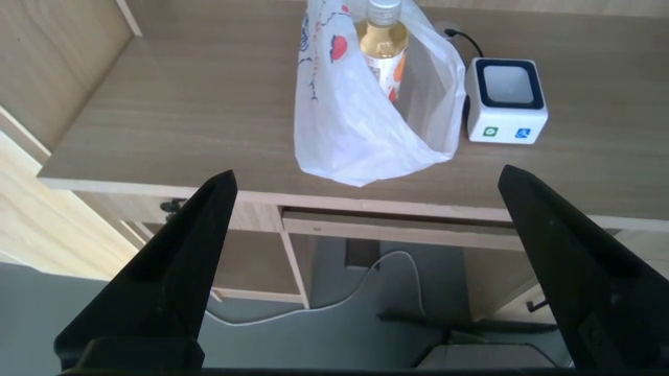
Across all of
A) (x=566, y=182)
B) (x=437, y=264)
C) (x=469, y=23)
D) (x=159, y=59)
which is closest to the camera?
(x=566, y=182)

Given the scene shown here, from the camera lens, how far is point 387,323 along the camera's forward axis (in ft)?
3.294

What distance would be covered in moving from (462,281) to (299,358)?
54.3cm

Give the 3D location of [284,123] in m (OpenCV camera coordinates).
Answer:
(-0.071, -0.106, 0.501)

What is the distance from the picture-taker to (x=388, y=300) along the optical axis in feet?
3.410

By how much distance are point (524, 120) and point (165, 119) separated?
0.502 m

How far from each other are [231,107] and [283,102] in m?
0.079

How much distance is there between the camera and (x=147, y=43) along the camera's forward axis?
607 mm

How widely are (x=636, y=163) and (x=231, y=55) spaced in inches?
25.15

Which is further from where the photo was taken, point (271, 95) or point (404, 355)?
point (404, 355)

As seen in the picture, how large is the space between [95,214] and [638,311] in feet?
2.374

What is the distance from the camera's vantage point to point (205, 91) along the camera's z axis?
21.17 inches

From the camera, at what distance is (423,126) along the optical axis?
1.402 feet

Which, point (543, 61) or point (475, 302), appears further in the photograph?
point (475, 302)

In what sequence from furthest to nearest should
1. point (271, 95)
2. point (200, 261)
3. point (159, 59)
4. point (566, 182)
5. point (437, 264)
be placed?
point (437, 264)
point (159, 59)
point (271, 95)
point (566, 182)
point (200, 261)

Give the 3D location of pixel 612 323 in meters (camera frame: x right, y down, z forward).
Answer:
(0.063, 0.028, 0.077)

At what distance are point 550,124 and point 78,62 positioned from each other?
72.3cm

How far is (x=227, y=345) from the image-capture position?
97.7cm

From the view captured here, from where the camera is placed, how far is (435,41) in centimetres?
42.0

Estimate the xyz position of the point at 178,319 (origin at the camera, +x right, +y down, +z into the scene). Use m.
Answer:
(-0.040, 0.031, 0.088)

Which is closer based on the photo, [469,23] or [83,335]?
[83,335]

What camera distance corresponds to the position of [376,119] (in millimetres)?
340

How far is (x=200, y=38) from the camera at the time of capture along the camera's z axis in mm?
617
